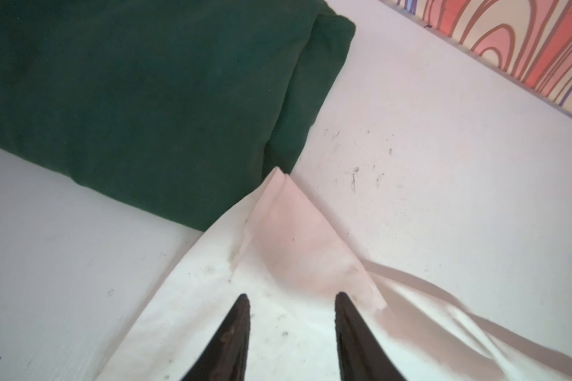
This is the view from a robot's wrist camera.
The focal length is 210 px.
Q1. Figure out the three-component gripper-frame offset to the dark green t-shirt at 140,98.
Options: 0.094 m left, 0.074 m down, 0.087 m forward | 0.094 m right, 0.074 m up, 0.087 m forward | 0.094 m left, 0.074 m up, 0.087 m forward | 0.094 m right, 0.074 m down, 0.087 m forward
A1. 0.094 m left, 0.074 m up, 0.087 m forward

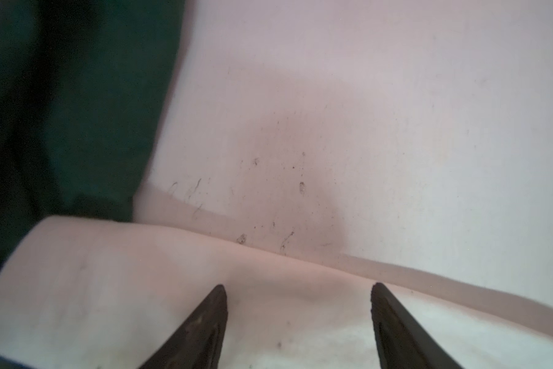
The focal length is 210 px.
Q2. Figure out the three-component gripper-frame offset to the dark green t-shirt at 79,111.
Options: 0.094 m right, 0.073 m down, 0.033 m forward | 0.094 m left, 0.073 m up, 0.033 m forward | 0.094 m left, 0.073 m down, 0.033 m forward | 0.094 m right, 0.073 m up, 0.033 m forward
A2. 0.094 m left, 0.073 m up, 0.033 m forward

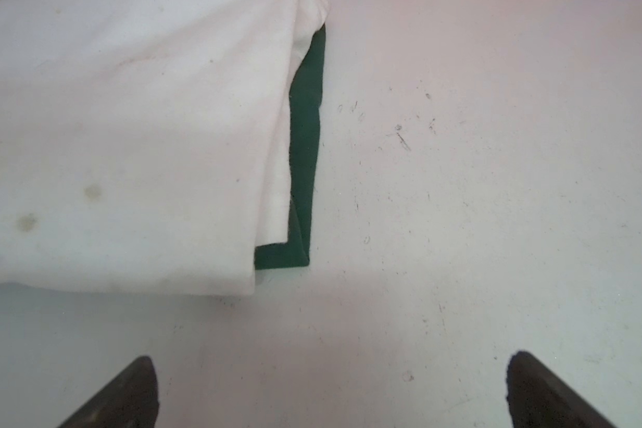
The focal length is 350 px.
Q3. Figure out the three-component gripper-frame offset to the folded white t-shirt at 68,116.
Options: 0.113 m left, 0.041 m down, 0.091 m forward | 0.113 m right, 0.041 m down, 0.091 m forward | 0.113 m right, 0.041 m up, 0.091 m forward | 0.113 m left, 0.041 m up, 0.091 m forward
A3. 0.113 m left, 0.041 m up, 0.091 m forward

